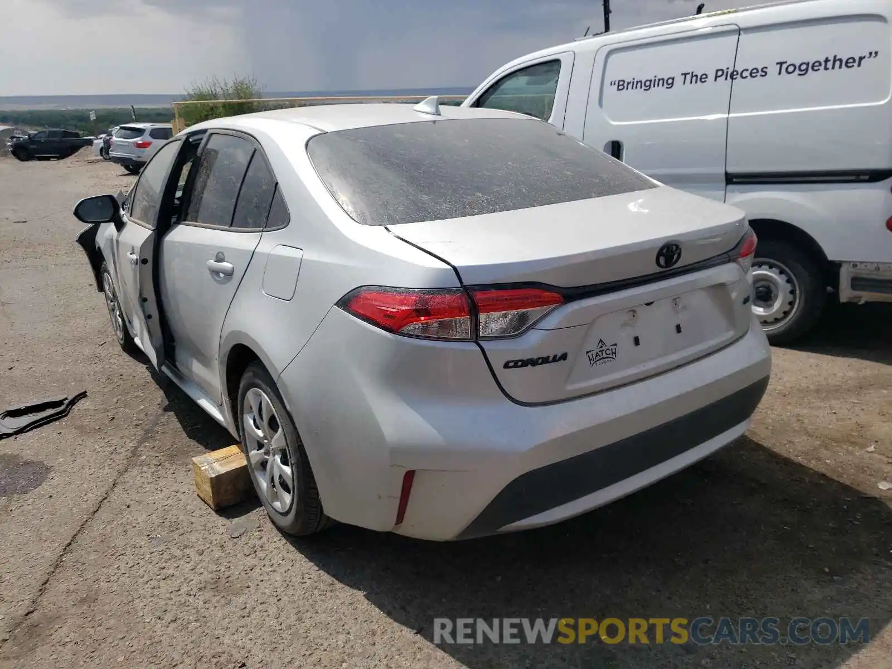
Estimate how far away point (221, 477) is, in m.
3.279
